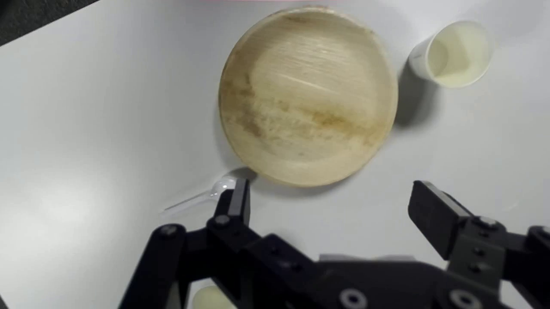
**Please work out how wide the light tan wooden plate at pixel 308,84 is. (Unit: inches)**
I'd put it at 9.7 inches.

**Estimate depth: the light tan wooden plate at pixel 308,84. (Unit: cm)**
About 43.4 centimetres.

